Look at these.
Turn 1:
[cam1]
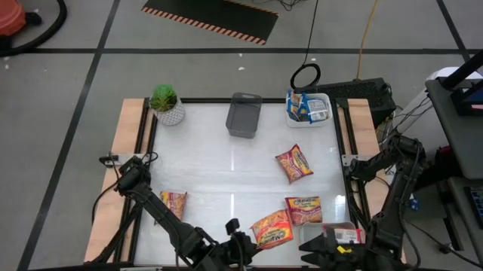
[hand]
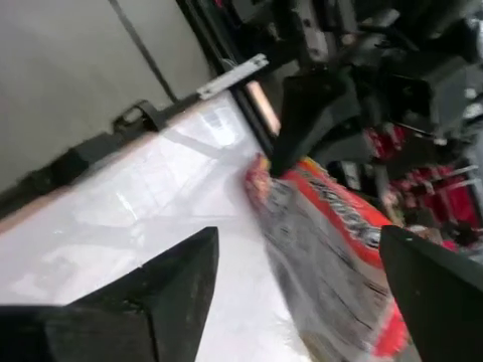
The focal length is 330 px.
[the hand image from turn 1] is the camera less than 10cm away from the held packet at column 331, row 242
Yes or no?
No.
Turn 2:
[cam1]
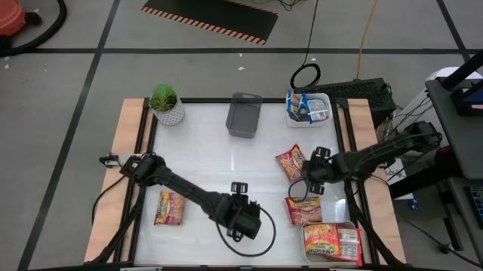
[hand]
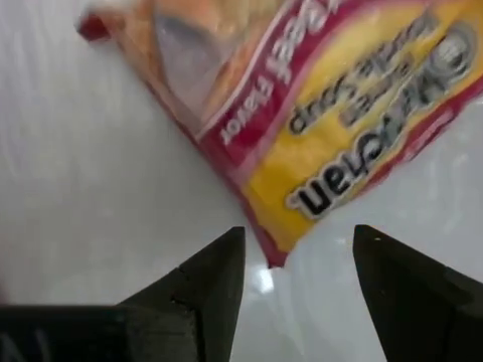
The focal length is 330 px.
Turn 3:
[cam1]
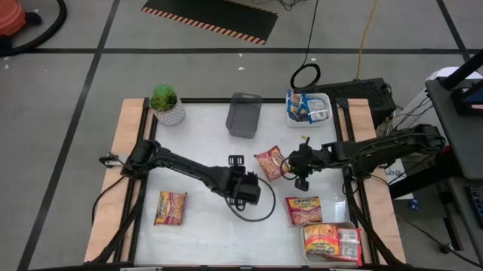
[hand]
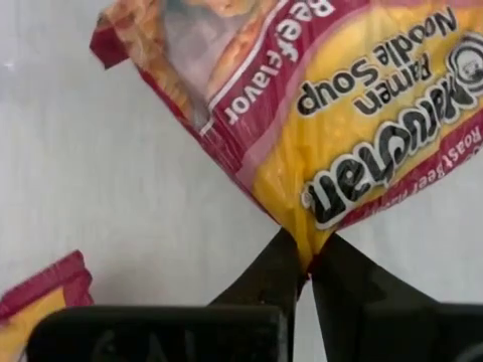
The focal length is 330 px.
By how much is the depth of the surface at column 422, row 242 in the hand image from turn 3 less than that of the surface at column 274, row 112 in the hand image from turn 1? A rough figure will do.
69cm.
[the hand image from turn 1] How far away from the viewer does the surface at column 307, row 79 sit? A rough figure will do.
~23cm.
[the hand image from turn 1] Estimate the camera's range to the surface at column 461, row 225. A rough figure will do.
~411cm.
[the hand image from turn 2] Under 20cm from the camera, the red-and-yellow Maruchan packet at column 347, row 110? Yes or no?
Yes.
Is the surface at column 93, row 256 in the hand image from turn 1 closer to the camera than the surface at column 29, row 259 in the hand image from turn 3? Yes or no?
No.
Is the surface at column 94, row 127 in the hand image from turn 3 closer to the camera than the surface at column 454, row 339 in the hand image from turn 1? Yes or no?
No.
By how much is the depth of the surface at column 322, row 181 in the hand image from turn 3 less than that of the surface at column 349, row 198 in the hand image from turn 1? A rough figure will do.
10cm.
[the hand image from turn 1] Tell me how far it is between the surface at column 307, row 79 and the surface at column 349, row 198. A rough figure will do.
~10cm.
